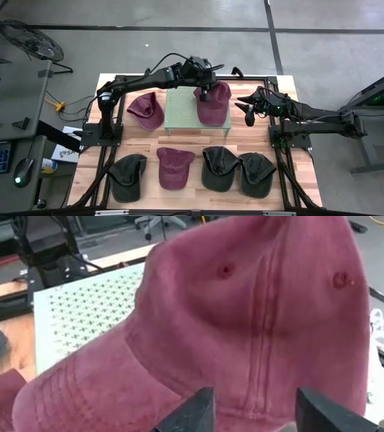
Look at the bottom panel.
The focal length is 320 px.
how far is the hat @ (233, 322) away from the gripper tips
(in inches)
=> The straight-line distance between the gripper tips and the hat @ (233, 322) is 2.7 inches.
